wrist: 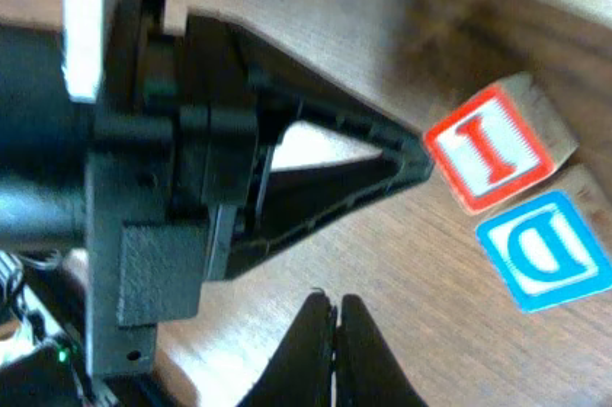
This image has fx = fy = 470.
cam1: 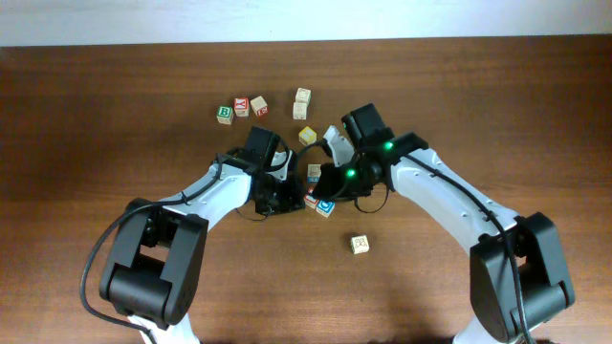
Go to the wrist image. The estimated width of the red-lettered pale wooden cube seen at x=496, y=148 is 4 centimeters.
